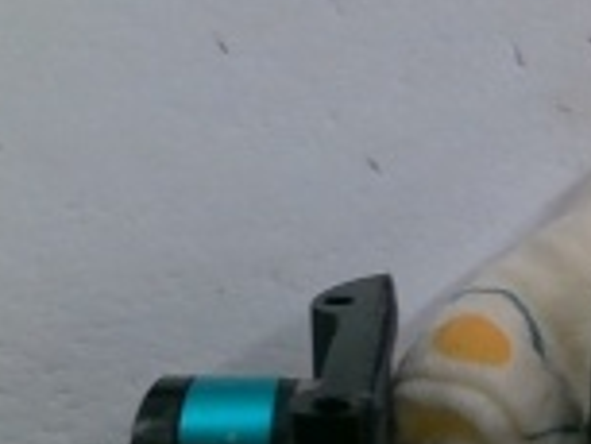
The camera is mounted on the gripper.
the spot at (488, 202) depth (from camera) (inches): 5
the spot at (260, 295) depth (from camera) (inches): 5
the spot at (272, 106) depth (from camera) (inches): 5
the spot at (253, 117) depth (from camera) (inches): 5
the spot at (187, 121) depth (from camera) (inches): 5
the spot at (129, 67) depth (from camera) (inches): 5
